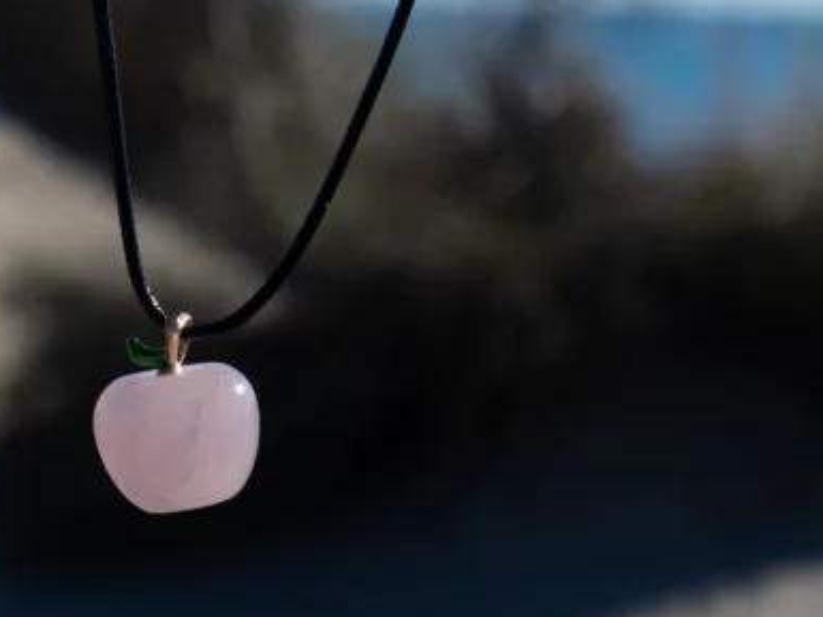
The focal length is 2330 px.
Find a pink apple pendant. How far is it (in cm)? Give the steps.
Position in the image: (178, 430)
Opposite edges: (169, 323), (187, 509)
Size in the image = √((187 - 169)² + (509 - 323)²) = 187 px
True size ≈ 2.3 cm
Depth = focal length × true size / size in the image = 2330 × 2.3 / 187 = 28.7 cm
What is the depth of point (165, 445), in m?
0.284
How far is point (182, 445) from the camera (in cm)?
28.4
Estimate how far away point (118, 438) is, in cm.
28.6
